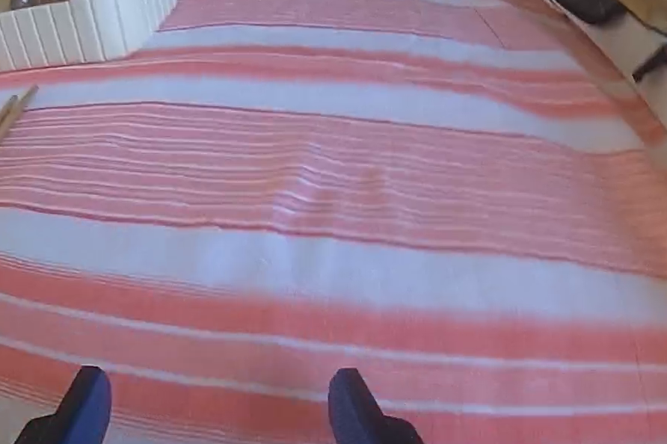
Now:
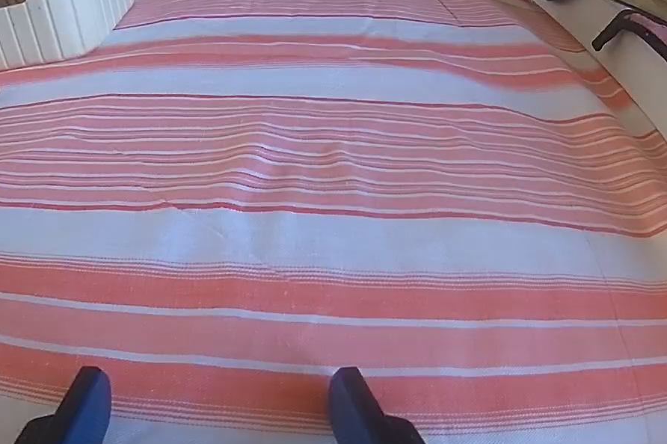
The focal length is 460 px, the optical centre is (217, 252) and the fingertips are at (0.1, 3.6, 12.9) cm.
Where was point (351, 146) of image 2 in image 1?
[392, 172]
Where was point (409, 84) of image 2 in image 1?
[450, 108]
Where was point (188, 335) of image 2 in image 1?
[227, 360]
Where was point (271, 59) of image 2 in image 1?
[315, 74]
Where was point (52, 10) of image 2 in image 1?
[95, 10]
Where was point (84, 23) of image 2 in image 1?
[127, 25]
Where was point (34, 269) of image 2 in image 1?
[73, 281]
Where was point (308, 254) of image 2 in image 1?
[346, 283]
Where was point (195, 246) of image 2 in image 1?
[237, 268]
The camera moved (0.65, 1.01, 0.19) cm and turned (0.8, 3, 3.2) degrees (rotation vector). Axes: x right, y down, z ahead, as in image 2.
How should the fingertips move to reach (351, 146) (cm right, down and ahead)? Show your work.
Same point in image 1: (392, 172)
Lens distortion: small
With the camera's turn undone = (392, 172) rotated by (-0.8, -3, -3.2) degrees = (360, 171)
Parallax in y = 171 - 146 = 25 px
Pixels from centre = 171 - 252 = -81 px
Depth = (focal length * move down - pixels from centre * move ahead) / parallax = (460 * 1.01 - (-81) * 0.19) / 25 = (464.6 - (-15.39)) / 25 = 479.99 / 25 = 19.2 cm
Right of the camera ~ 5.9 cm
Down from the camera ~ -4.7 cm
From the fingertips = (right, down, depth) - fingertips = (5.9, -4.7, 19.2) - (0.1, 3.6, 12.9) = (5.8, -8.3, 6.3) cm
If I closed now, would that point be between the fingertips? no
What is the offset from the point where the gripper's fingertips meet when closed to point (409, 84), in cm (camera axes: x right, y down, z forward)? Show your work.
Same point in image 1: (450, 108)
Lens distortion: noticeable, but triangulation still works here
With the camera's turn undone = (450, 108) rotated by (-0.8, -3, -3.2) degrees = (412, 107)
Parallax in y = 107 - 84 = 23 px
Pixels from centre = 107 - 252 = -145 px
Depth = (focal length * move down - pixels from centre * move ahead) / parallax = (460 * 1.01 - (-145) * 0.19) / 23 = (464.6 - (-27.55)) / 23 = 492.15 / 23 = 21.4 cm
Right of the camera ~ 10.1 cm
Down from the camera ~ -8.8 cm
From the fingertips = (right, down, depth) - fingertips = (10.1, -8.8, 21.4) - (0.1, 3.6, 12.9) = (10.0, -12.4, 8.5) cm
If I closed now, would that point be between the fingertips? no
